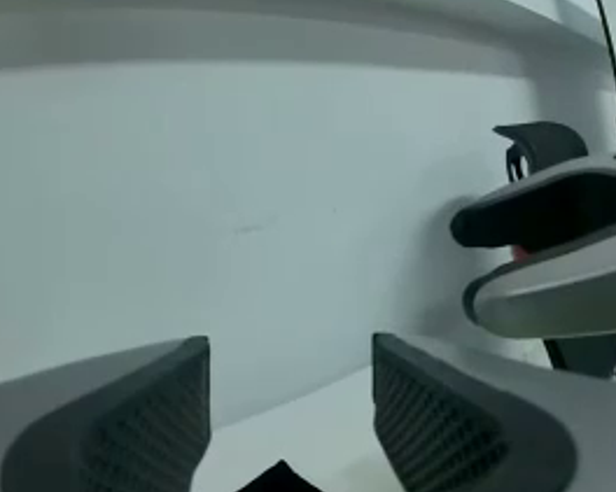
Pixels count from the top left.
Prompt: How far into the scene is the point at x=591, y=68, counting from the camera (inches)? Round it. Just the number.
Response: 59

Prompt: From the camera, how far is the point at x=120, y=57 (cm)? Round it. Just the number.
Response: 44

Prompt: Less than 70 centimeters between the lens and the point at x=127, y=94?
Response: yep

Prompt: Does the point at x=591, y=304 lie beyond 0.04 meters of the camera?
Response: yep

